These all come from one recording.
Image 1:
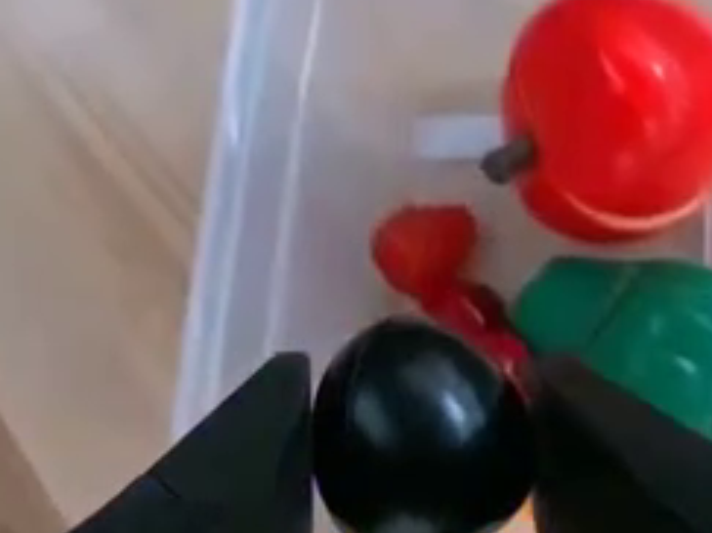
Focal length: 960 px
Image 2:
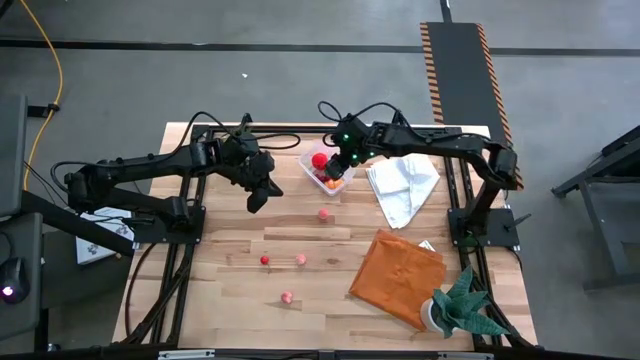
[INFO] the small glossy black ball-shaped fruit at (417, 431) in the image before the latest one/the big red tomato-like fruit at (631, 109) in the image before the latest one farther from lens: the big red tomato-like fruit
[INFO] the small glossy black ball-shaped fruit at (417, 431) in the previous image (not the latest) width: 23 millimetres
